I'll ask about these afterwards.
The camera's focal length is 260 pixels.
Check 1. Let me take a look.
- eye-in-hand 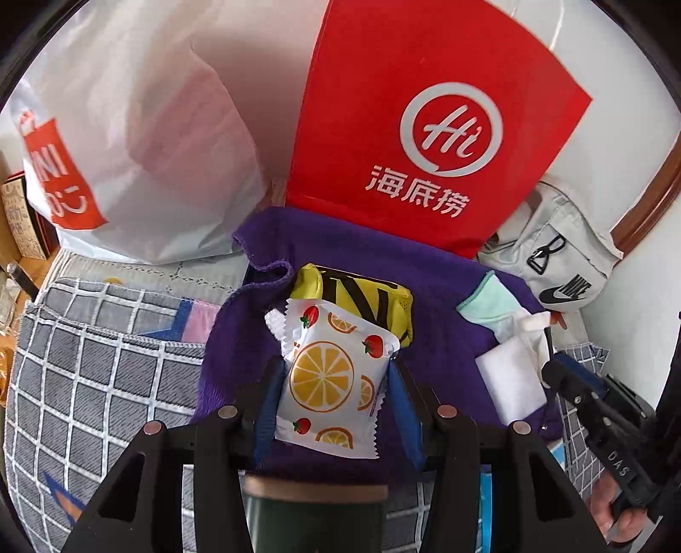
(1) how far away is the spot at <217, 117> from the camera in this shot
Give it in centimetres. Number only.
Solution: 13
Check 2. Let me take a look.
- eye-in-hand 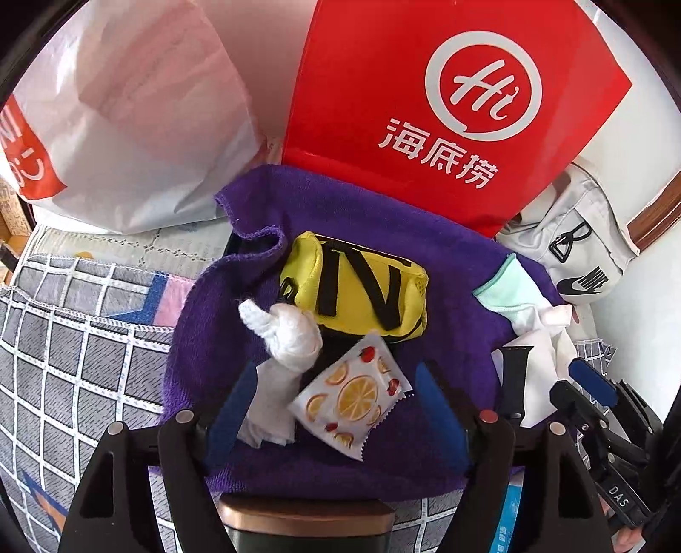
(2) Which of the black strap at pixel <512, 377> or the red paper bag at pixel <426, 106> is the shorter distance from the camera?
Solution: red paper bag
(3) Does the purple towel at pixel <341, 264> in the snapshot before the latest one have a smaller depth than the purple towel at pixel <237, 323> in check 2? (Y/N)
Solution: N
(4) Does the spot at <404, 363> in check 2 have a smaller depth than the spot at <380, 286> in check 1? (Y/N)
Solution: Y
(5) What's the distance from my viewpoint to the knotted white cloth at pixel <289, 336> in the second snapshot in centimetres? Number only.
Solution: 13
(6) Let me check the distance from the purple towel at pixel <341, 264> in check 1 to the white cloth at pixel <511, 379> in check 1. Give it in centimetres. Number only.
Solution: 20
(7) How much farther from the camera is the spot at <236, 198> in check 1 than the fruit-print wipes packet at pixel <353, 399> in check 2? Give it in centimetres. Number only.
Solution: 6
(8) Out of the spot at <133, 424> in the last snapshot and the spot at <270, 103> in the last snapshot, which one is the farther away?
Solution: spot at <270, 103> in the last snapshot
